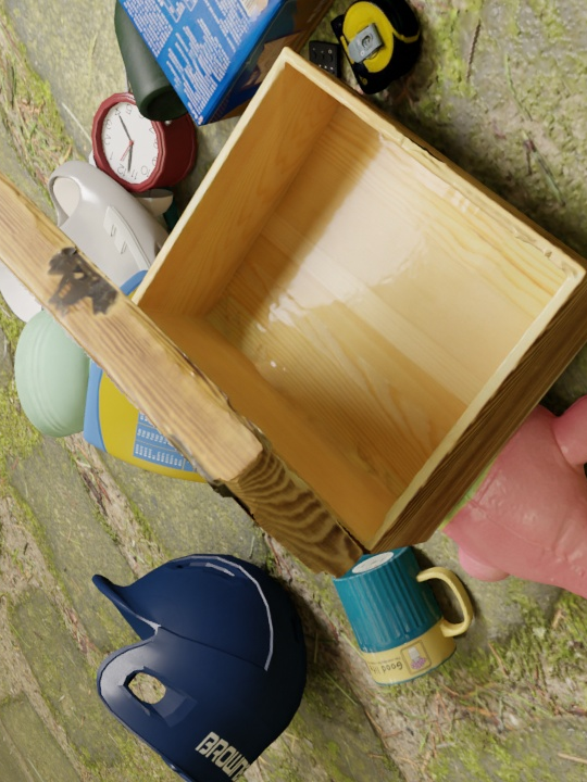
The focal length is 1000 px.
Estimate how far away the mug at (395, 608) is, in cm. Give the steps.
Opposite edges: (385, 552), (431, 671)
True span ≈ 11.7 cm
Span in pixels = √((431 - 385)² + (671 - 552)²) = 128 px
Distance = focal length × true span / span in pixels = 1000 × 11.7 / 128 = 91.4 cm
